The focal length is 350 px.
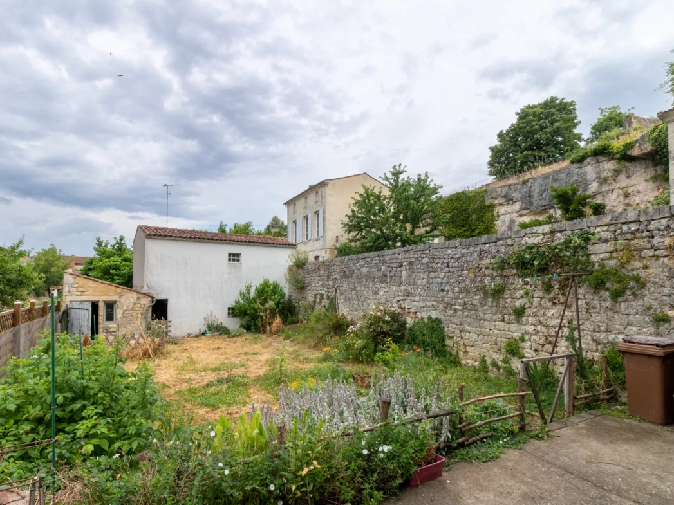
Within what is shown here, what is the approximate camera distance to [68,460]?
2.91 meters

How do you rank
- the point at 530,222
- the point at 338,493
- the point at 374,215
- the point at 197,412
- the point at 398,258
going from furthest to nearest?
the point at 374,215
the point at 530,222
the point at 398,258
the point at 197,412
the point at 338,493

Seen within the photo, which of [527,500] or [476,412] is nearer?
[527,500]

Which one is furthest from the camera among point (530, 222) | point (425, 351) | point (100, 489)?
point (530, 222)

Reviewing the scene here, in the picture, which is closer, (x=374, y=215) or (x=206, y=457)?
(x=206, y=457)

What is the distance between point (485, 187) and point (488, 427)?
48.9ft

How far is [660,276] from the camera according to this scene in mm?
4767

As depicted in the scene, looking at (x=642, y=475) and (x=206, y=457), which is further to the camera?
(x=642, y=475)

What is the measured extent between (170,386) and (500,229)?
14444 millimetres

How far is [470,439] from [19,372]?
15.9 ft

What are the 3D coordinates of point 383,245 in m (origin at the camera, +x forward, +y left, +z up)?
(15.18, -2.02, 0.31)

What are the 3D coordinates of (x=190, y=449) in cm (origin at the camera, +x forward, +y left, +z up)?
(253, 108, -146)

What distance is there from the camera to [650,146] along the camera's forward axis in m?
11.4

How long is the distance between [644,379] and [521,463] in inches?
88.5

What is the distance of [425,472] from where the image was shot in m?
3.09

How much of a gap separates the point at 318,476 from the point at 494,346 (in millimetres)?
5690

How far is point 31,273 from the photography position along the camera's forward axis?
40.0 feet

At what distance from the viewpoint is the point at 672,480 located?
119 inches

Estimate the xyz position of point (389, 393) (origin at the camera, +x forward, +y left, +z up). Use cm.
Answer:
(394, -59, -160)

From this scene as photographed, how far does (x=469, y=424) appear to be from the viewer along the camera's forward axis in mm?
3761

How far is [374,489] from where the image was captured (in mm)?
2851

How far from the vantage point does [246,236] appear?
650 inches

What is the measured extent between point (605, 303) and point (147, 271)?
572 inches
